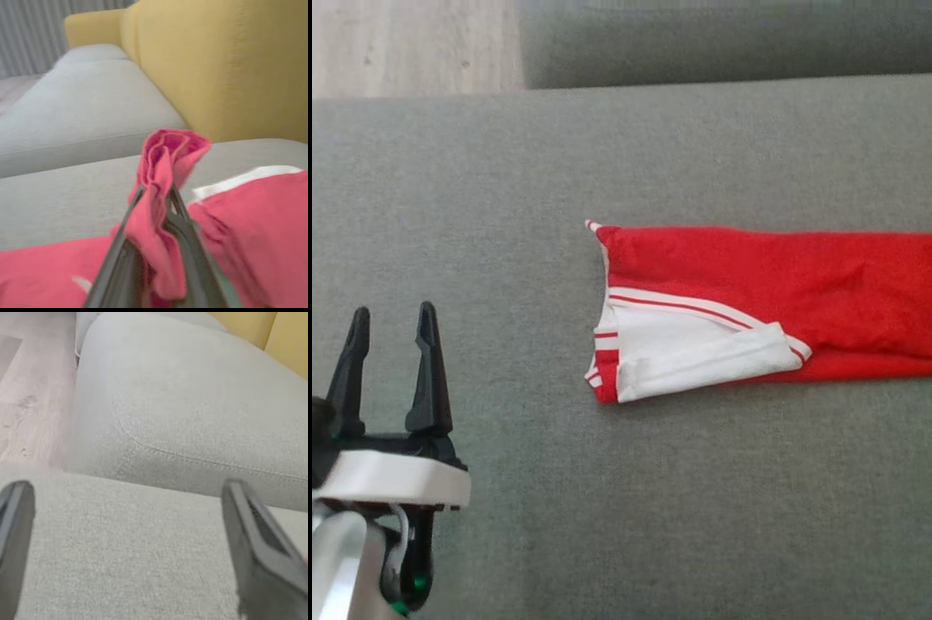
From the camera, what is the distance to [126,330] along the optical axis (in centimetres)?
119.0

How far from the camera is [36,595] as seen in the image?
249 millimetres

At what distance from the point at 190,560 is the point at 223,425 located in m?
0.38

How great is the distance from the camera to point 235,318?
6.299 feet

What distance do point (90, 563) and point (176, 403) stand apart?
0.45m

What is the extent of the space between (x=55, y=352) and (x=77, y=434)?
1409mm

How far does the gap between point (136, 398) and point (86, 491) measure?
359 mm

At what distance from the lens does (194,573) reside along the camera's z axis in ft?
0.99

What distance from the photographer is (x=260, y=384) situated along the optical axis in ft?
3.11

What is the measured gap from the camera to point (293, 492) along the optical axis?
2.086 feet

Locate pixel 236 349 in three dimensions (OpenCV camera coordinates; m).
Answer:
(0.220, -0.311, 1.270)

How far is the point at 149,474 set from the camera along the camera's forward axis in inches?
23.49

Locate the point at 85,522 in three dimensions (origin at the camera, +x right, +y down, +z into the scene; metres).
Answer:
(-0.049, 0.039, 0.330)

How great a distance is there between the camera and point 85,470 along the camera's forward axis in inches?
26.31

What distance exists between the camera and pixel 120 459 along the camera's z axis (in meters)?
0.61

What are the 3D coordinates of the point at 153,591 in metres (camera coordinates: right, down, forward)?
(-0.001, 0.073, 0.276)
